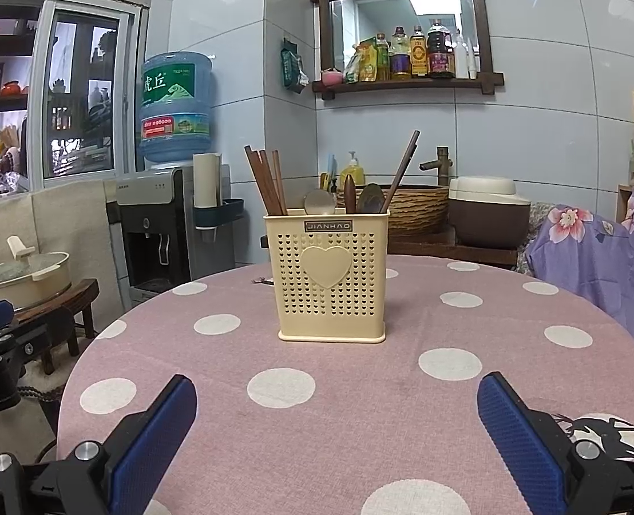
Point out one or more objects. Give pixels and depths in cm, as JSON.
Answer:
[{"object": "tabletop", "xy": [336, 422], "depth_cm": 27.5}, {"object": "holder", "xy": [331, 273], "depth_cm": 39.7}]

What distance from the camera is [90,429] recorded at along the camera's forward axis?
0.250m

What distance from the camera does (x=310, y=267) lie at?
39.9cm

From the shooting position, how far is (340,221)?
379 mm

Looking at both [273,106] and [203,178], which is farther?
[273,106]

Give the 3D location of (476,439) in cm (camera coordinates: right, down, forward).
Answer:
(12.6, 14.4, 23.1)

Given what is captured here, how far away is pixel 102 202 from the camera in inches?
42.48

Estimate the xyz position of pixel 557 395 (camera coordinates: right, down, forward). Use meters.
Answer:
(0.232, 0.131, 0.263)

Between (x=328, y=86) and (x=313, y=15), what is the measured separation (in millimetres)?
411

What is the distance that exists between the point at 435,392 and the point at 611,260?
0.757m

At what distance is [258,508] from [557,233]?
2.994 ft

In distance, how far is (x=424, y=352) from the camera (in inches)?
14.84

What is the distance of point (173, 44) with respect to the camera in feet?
3.966

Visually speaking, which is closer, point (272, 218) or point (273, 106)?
point (272, 218)

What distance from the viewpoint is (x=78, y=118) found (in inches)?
40.86

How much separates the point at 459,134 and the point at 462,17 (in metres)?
0.521

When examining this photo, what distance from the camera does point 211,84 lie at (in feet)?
3.709

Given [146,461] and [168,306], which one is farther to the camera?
[168,306]
